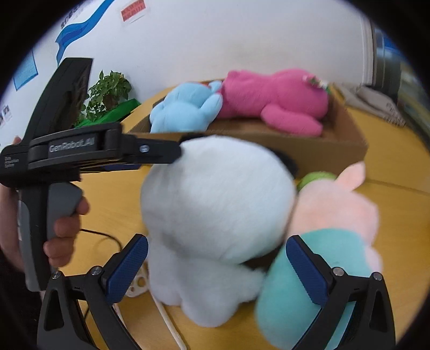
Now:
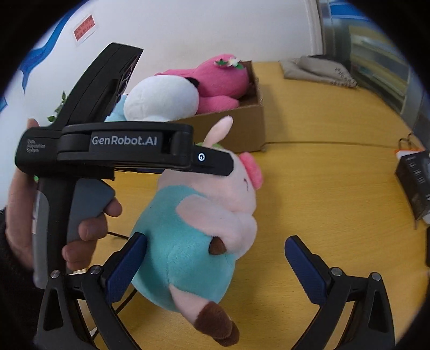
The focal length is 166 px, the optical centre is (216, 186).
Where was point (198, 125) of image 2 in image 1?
[311, 147]
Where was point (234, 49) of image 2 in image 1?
[293, 62]
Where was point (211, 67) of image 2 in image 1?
[298, 82]
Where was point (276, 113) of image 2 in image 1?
hidden
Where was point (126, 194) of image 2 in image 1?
hidden
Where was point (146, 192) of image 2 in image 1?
hidden
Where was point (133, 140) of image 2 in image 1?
moved
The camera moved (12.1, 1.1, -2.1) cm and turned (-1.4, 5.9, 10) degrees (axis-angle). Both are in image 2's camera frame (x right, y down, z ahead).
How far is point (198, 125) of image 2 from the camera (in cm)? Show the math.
Same point in image 1: (311, 147)
Lens distortion: too large to triangulate
Estimated depth ≈ 22.2 cm
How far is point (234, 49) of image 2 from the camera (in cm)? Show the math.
Same point in image 1: (293, 62)
Lens distortion: too large to triangulate
Estimated depth ≈ 69.5 cm
